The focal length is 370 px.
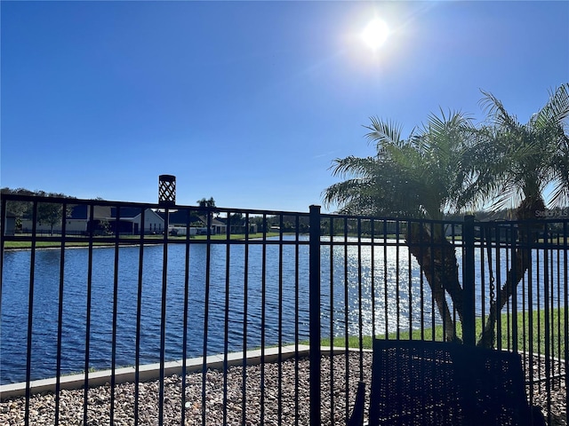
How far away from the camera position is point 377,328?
9.92m

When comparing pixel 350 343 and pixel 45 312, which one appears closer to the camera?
pixel 350 343

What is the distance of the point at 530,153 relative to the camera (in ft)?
19.1

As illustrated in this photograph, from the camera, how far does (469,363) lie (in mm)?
2244

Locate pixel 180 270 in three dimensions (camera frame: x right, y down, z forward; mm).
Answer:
(-6783, 3724, 24281)

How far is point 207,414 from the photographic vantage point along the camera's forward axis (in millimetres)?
3391

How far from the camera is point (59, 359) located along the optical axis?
6.68 feet

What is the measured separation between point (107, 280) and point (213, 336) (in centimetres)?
1201

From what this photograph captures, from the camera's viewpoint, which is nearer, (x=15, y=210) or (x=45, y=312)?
(x=15, y=210)

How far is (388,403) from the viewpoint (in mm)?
2207

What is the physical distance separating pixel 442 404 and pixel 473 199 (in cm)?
530

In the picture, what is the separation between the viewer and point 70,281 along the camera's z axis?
16.1m

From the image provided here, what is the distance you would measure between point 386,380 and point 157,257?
33322 mm

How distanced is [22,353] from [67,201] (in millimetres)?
6601

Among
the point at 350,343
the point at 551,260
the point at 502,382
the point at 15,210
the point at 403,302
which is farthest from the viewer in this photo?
the point at 403,302

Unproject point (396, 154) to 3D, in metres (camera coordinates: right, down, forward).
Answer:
(1.96, -1.01, 6.50)

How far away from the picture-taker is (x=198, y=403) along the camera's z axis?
11.9 feet

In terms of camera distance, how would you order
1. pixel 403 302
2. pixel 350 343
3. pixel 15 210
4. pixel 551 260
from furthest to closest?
pixel 403 302 → pixel 350 343 → pixel 15 210 → pixel 551 260

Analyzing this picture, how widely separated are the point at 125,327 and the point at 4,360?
2.63 meters

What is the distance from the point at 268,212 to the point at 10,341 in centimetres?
782

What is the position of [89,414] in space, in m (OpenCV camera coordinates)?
(-1.73, 1.79, 3.31)

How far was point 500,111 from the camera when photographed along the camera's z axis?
22.2 ft

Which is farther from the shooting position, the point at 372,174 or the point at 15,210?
the point at 372,174
